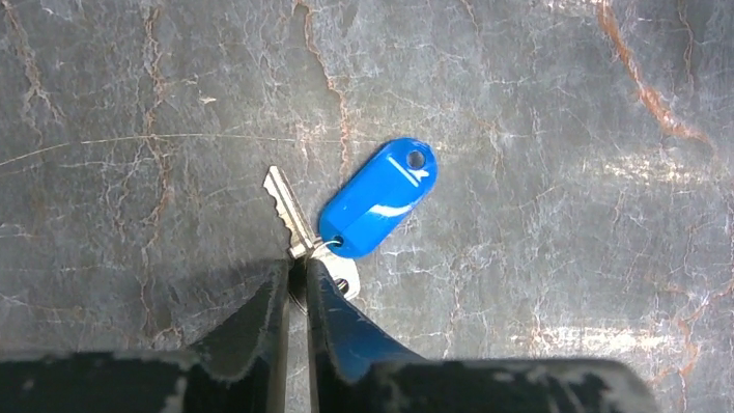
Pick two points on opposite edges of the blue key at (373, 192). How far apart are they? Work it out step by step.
True size ≈ 2.2 cm
Opposite edges: (355, 174), (402, 219)
Size in pixels = √((402 - 355)² + (219 - 174)²) = 65 px
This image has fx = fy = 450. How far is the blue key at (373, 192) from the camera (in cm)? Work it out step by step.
Depth = focal length · true size / size in pixels = 450 · 2.2 / 65 = 15.2 cm
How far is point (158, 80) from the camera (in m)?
0.139
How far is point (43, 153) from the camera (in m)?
0.134
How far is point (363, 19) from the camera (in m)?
0.152
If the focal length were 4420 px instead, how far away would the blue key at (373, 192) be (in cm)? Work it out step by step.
Depth = focal length · true size / size in pixels = 4420 · 2.2 / 65 = 149.6 cm
